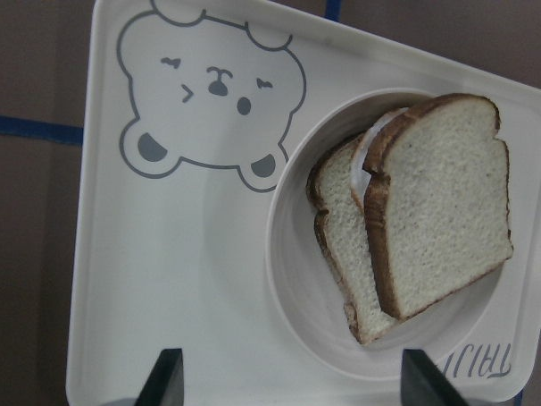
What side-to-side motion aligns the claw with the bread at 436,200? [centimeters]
right by 10.3 centimeters

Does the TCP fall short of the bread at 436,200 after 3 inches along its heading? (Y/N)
Y

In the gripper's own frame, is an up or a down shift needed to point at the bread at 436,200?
up

